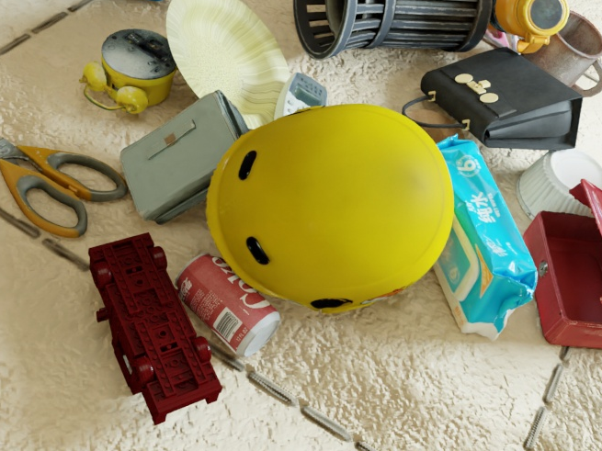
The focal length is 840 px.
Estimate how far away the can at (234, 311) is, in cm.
79.1
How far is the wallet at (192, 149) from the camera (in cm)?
85.9
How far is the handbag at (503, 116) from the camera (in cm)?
105.4
